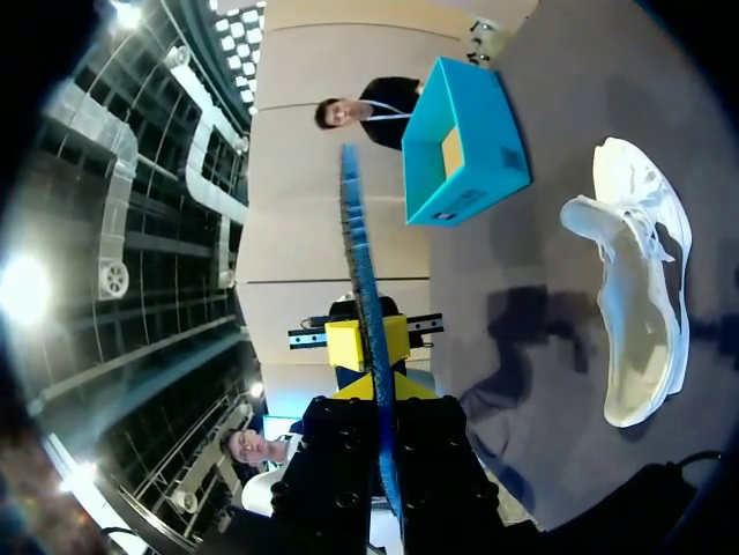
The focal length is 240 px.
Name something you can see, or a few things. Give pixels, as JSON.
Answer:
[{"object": "insole", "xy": [360, 254]}]

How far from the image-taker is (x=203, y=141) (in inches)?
146.43

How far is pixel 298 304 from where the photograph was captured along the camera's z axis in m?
1.634

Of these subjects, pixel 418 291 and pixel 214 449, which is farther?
pixel 214 449

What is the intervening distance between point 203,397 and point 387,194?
648.5cm

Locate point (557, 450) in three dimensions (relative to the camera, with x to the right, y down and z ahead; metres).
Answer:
(0.285, 0.276, 0.257)

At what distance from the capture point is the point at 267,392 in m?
1.769

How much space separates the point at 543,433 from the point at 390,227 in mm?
1598

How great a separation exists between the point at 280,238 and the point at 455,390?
1495 mm

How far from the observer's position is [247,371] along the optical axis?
21.172 ft

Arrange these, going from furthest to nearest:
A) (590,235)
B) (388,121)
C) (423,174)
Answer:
(388,121), (423,174), (590,235)

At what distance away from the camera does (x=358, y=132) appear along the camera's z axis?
1.594 m

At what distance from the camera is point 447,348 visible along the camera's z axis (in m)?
0.760

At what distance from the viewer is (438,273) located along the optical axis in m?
0.833

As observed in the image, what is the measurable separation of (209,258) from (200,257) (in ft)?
1.160

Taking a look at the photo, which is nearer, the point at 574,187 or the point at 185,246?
the point at 574,187

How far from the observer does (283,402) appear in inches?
69.20

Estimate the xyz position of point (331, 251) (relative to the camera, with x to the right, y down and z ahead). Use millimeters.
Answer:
(-373, -227, 1647)
